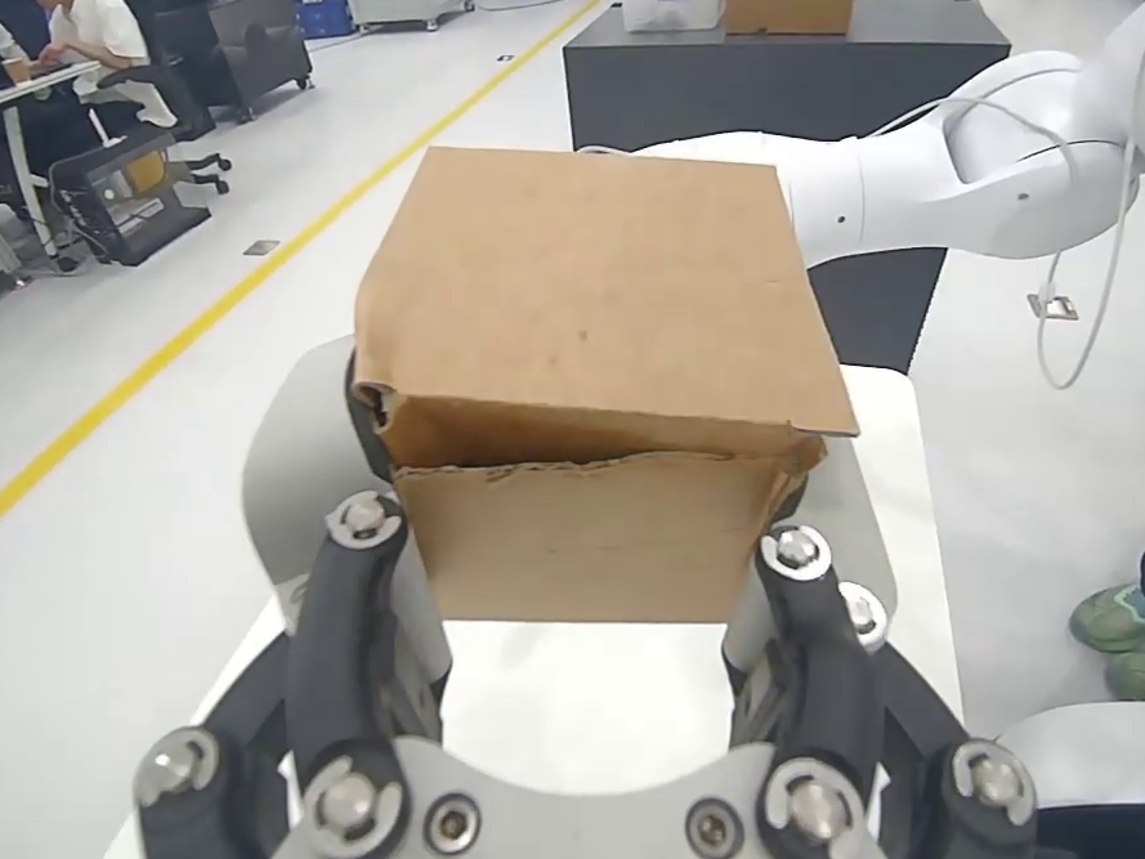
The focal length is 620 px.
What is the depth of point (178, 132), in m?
3.018
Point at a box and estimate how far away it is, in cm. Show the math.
Location: (599, 372)
Endpoints: (355, 381), (846, 393)
Apparent size = √((846 − 355)² + (393 − 381)²) = 491 px
Actual size ≈ 7.6 cm
Distance = focal length × actual size / apparent size = 620 × 7.6 / 491 = 9.6 cm
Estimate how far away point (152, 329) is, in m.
2.232
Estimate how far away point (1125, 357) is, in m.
1.691
